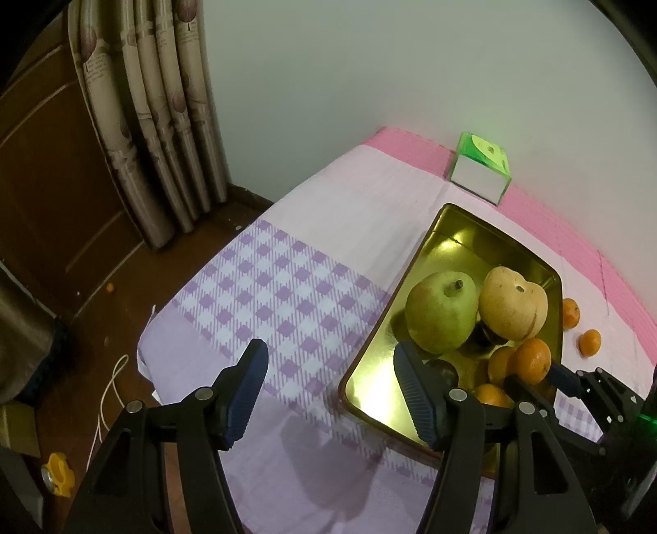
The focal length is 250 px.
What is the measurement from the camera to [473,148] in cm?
32.1

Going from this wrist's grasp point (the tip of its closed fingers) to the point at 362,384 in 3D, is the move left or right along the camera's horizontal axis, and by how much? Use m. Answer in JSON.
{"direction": "right", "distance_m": 0.027}

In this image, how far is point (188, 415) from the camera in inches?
2.37

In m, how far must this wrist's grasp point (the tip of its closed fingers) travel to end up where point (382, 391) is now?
0.090

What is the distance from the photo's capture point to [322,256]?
0.258 m

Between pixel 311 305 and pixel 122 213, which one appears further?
pixel 122 213

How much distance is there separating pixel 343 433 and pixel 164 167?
91.3cm

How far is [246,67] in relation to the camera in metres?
0.517

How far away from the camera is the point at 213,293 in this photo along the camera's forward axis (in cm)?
22.6

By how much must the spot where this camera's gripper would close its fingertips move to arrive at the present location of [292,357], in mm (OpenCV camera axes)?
(-30, 31, 69)

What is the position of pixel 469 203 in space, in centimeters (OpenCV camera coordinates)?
(21.7, -11.6, 33.4)

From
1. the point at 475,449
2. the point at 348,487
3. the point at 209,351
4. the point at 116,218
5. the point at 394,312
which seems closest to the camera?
the point at 475,449

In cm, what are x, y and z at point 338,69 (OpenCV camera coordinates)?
(2.1, -46.5, 42.2)

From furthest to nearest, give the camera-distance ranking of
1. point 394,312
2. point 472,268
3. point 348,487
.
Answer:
point 472,268 → point 394,312 → point 348,487

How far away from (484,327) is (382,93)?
0.492 m

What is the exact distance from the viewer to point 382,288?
241mm

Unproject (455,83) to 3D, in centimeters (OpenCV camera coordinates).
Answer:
(23.4, -36.3, 32.2)

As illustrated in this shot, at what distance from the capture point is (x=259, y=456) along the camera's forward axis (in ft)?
0.496

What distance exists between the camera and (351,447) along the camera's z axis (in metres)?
0.161

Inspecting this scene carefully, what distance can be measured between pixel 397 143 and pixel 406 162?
7.5 cm

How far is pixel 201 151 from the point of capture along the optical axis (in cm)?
79.5

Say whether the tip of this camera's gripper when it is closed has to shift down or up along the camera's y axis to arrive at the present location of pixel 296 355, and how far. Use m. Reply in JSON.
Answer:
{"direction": "down", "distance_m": 0.028}

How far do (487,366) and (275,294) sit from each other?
21.5cm

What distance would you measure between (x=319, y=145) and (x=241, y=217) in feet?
1.720

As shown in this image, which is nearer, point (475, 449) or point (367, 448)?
point (475, 449)

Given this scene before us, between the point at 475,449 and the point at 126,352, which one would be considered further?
the point at 126,352

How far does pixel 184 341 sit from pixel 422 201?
1.091 feet
